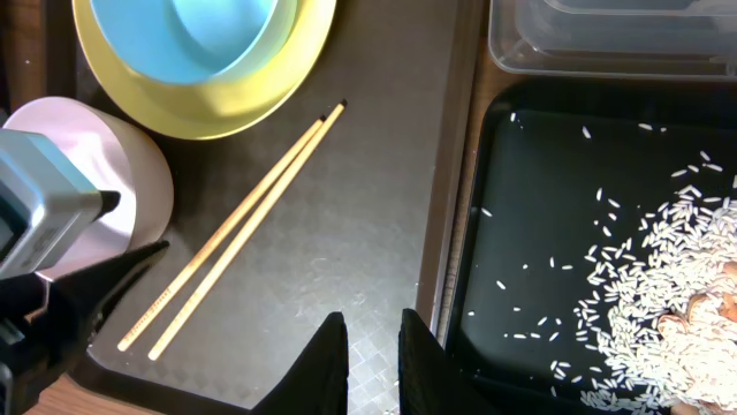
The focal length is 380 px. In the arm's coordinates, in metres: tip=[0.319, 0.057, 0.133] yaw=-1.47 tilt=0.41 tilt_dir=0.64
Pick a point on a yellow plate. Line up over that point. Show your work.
Yellow plate: pixel (203, 111)
Where the gripper would land: (415, 244)
Offset right in the picture: about -0.145 m
Offset up in the picture: about 0.085 m
Picture right, in the arm's axes = (cos(yaw), sin(yaw)) = (cos(-1.47), sin(-1.47)) = (0.101, -0.995)
Picture up, in the arm's axes = (-sin(yaw), cos(yaw)) = (0.995, 0.101)
Move = offset right * picture right + offset up * picture up = -0.145 * (0.101, -0.995) + 0.085 * (0.995, 0.101) = (0.070, 0.153) m
Goal = tip + move = (0.319, 0.057) + (0.070, 0.153) = (0.389, 0.210) m
Distance to move = sqrt(0.070^2 + 0.153^2) = 0.168 m
Already lined up (within 0.02 m)? 0.168 >= 0.02, so no
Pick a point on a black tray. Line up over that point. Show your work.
Black tray: pixel (544, 167)
Where the gripper would land: (415, 244)
Offset right in the picture: about 0.072 m
Offset up in the picture: about 0.048 m
Picture right, in the arm's axes = (cos(yaw), sin(yaw)) = (cos(-1.47), sin(-1.47)) = (0.101, -0.995)
Picture up, in the arm's axes = (-sin(yaw), cos(yaw)) = (0.995, 0.101)
Move = offset right * picture right + offset up * picture up = 0.072 * (0.101, -0.995) + 0.048 * (0.995, 0.101) = (0.055, -0.067) m
Goal = tip + move = (0.319, 0.057) + (0.055, -0.067) = (0.374, -0.010) m
Distance to move = sqrt(0.055^2 + (-0.067)^2) = 0.087 m
Already lined up (within 0.02 m)? 0.087 >= 0.02, so no
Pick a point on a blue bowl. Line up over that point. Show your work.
Blue bowl: pixel (188, 42)
Where the gripper would land: (415, 244)
Offset right in the picture: about -0.149 m
Offset up in the picture: about 0.129 m
Picture right, in the arm's axes = (cos(yaw), sin(yaw)) = (cos(-1.47), sin(-1.47)) = (0.101, -0.995)
Picture up, in the arm's axes = (-sin(yaw), cos(yaw)) = (0.995, 0.101)
Move = offset right * picture right + offset up * picture up = -0.149 * (0.101, -0.995) + 0.129 * (0.995, 0.101) = (0.113, 0.161) m
Goal = tip + move = (0.319, 0.057) + (0.113, 0.161) = (0.432, 0.218) m
Distance to move = sqrt(0.113^2 + 0.161^2) = 0.197 m
Already lined up (within 0.02 m)? 0.197 >= 0.02, so no
